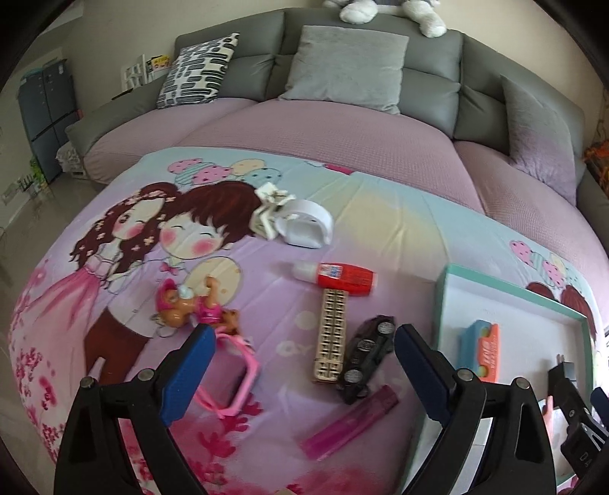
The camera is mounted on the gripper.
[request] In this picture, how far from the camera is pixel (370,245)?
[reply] Depth: 0.246 m.
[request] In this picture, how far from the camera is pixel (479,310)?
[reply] Depth: 0.190 m.
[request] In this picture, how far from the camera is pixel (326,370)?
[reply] Depth: 0.161 m.
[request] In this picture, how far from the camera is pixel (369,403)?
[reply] Depth: 0.146 m.
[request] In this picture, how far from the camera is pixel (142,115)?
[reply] Depth: 0.811 m.
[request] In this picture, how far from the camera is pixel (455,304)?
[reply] Depth: 0.197 m.
